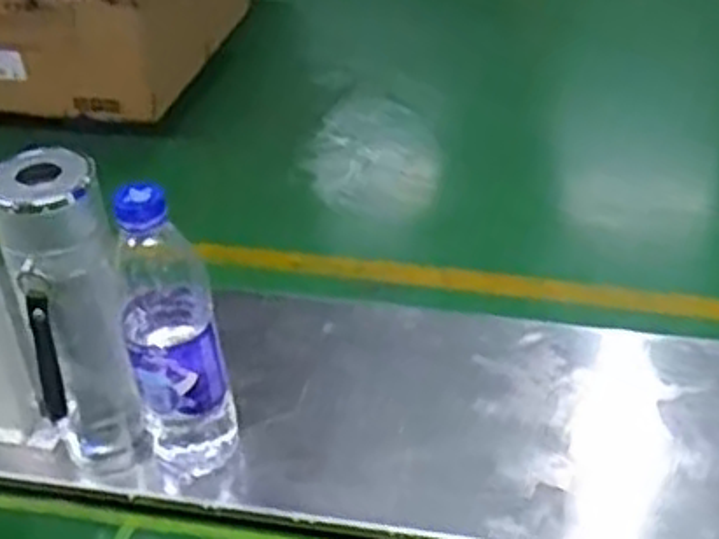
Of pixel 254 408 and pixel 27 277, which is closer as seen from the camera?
pixel 27 277

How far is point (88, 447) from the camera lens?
79.6 cm

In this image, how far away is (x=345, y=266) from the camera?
7.588 ft

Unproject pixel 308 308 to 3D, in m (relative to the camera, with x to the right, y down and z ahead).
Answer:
(-0.045, 0.035, 0.925)

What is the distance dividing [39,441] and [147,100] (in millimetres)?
2112

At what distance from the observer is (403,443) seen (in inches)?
31.65

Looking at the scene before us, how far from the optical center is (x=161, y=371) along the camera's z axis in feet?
2.30

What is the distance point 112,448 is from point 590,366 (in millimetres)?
385

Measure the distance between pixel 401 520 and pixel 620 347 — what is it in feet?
0.79

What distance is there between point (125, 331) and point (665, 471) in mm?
405

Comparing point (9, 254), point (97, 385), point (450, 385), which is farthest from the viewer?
point (450, 385)

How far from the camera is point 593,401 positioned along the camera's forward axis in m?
0.81

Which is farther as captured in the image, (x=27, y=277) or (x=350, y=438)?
(x=350, y=438)

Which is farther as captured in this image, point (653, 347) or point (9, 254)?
point (653, 347)

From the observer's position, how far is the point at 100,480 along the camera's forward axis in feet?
2.65

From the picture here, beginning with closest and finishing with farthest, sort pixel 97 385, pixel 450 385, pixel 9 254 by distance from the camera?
pixel 9 254, pixel 97 385, pixel 450 385

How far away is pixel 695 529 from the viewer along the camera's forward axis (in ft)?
2.35

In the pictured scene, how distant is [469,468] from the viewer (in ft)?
2.57

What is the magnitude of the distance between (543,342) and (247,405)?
0.25 metres

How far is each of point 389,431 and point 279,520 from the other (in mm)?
123

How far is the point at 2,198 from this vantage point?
0.65 meters

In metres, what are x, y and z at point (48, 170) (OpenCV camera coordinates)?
(-0.203, -0.065, 0.677)

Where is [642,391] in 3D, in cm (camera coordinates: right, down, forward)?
(22.5, 9.7, 81.1)
